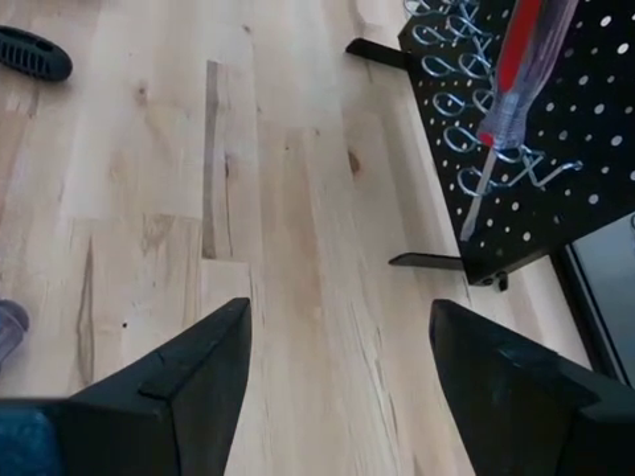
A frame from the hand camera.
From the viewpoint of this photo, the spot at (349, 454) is 27 cm away.
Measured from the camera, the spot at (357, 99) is 44 cm away.
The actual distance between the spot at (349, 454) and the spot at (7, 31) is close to 36 cm.
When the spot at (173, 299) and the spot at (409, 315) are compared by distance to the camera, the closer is the spot at (173, 299).
